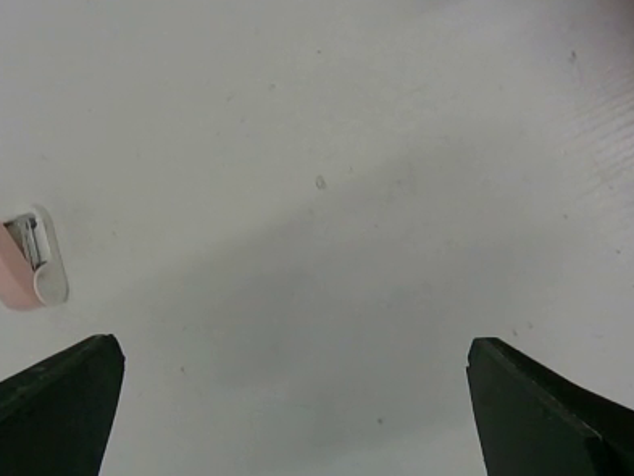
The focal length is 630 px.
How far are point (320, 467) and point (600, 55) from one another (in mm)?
253

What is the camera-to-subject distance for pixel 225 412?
369 millimetres

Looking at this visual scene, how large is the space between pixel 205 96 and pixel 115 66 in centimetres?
6.2

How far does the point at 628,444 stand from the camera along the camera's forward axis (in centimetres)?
8.0

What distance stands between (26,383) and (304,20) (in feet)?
0.858

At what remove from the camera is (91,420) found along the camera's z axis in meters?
0.130

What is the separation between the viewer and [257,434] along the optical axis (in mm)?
363

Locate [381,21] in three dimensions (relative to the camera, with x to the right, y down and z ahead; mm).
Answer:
(31, -105, 313)

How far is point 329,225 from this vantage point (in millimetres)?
333

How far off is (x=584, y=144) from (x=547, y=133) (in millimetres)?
17

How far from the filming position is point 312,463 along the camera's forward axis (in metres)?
0.352

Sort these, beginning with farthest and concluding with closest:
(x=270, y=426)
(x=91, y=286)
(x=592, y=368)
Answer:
(x=91, y=286), (x=270, y=426), (x=592, y=368)

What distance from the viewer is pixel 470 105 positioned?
0.302 m

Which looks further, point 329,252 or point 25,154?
point 25,154

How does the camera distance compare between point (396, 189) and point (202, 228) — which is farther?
point (202, 228)

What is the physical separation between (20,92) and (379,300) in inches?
10.21

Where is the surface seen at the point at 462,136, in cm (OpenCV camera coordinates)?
(6.9, -4.8, 30.5)

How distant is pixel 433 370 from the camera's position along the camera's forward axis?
32.1 cm

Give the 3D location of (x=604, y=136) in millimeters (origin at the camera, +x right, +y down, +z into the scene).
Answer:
(128, -45, 283)

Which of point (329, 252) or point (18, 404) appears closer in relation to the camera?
point (18, 404)

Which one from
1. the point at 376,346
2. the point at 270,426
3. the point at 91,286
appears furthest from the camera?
the point at 91,286

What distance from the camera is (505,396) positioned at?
4.70 inches

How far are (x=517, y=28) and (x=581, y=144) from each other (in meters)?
0.060
